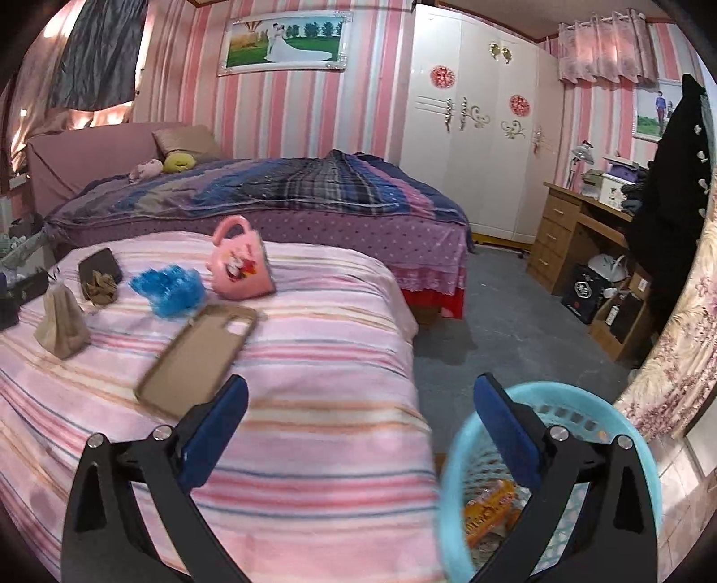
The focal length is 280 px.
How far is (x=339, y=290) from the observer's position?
0.35m

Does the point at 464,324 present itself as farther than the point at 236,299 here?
Yes

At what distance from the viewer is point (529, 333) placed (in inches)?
46.69

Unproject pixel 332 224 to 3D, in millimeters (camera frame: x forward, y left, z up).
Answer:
(851, 83, 219)

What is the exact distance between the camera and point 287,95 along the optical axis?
2.16m

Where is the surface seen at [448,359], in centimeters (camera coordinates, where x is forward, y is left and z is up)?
(99.3, -34.1, -24.9)

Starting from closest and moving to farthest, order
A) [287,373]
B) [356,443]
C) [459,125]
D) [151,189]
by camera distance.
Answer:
[356,443]
[287,373]
[151,189]
[459,125]

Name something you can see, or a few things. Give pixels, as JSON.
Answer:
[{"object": "orange snack wrapper", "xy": [485, 513]}, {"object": "blue trash basket", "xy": [648, 472]}]

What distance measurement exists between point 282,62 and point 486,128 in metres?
2.05

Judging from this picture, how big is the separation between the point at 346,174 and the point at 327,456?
123.3cm

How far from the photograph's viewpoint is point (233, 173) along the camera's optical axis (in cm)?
113.8

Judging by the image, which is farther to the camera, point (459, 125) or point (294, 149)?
point (294, 149)

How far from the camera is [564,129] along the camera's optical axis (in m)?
1.78

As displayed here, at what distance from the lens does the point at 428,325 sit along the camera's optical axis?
3.859ft

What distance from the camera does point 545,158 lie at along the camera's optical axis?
1946mm

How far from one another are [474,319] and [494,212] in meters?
1.47

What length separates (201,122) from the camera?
2.17 meters

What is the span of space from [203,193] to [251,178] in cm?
22.8
